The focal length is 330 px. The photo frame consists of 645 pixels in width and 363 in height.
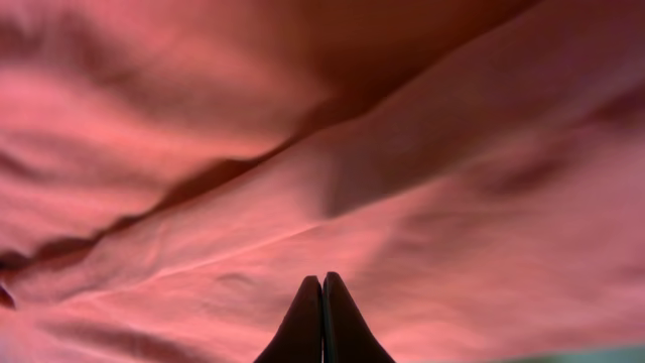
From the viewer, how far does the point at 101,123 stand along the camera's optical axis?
0.439 ft

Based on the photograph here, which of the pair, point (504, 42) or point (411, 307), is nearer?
point (504, 42)

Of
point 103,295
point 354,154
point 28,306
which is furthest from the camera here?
point 28,306

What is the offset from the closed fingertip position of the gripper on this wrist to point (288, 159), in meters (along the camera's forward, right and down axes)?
(0.020, -0.011, -0.042)

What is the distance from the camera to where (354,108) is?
105 millimetres

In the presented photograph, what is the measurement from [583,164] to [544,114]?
0.063ft

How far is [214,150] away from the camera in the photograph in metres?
0.13

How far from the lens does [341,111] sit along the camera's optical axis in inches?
4.20

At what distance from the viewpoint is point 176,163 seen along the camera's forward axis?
136 mm

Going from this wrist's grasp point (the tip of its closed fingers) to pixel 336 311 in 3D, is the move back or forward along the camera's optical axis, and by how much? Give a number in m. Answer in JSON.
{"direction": "back", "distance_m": 0.025}

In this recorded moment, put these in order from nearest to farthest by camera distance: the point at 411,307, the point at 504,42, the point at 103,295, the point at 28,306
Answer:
the point at 504,42
the point at 411,307
the point at 103,295
the point at 28,306

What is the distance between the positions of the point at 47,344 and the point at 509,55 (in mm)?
332

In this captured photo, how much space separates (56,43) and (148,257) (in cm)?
9.5

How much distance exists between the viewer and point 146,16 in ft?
0.35

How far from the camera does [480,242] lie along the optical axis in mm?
111

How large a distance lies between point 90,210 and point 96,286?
0.154ft

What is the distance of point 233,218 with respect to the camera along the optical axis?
128 millimetres

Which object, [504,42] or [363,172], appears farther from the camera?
[363,172]

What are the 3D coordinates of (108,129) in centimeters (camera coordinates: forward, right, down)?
(13.4, -8.8, -2.1)

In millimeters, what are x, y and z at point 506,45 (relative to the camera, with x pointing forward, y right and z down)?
(82, 47, -34)

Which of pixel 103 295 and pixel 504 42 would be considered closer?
pixel 504 42

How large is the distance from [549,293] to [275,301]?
11.4 centimetres

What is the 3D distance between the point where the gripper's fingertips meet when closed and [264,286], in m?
0.07

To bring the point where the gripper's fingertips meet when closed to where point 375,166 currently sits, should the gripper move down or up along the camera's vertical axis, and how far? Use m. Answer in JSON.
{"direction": "up", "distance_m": 0.039}

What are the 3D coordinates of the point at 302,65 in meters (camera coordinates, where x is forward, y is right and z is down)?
(0.102, -0.005, -0.036)

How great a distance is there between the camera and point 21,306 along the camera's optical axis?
0.712 ft
